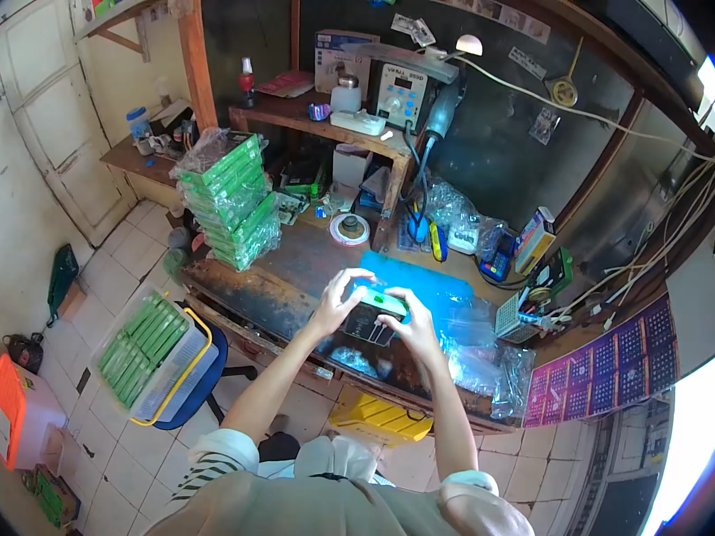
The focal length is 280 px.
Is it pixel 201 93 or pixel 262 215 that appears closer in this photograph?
pixel 201 93

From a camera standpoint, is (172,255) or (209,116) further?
(172,255)

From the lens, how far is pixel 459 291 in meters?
0.655

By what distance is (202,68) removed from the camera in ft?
1.140

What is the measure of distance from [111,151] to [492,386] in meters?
1.633

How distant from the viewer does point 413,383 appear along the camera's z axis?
0.525 m

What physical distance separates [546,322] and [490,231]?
26.8cm

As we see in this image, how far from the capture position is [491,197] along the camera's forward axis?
0.761m

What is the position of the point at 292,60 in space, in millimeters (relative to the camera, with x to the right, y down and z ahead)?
(-171, -578, 586)

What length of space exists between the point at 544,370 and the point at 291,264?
0.658 metres

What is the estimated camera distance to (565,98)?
0.369m

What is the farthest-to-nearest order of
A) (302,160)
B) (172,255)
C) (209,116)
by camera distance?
(172,255) > (302,160) > (209,116)

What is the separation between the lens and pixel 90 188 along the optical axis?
121.9cm

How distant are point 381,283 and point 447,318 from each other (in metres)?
0.176

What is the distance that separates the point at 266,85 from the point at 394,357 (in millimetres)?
689

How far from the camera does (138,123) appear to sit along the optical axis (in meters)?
0.716

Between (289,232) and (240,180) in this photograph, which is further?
(289,232)

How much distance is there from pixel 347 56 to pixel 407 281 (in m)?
0.535

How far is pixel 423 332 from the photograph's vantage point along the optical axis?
409mm

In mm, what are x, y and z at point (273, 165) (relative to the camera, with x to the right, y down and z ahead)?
(-256, -314, 774)

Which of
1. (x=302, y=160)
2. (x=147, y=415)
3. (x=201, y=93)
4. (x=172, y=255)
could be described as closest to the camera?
(x=201, y=93)

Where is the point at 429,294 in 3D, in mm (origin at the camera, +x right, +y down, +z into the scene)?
(171, 62, 639)

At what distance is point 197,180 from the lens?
41.9cm
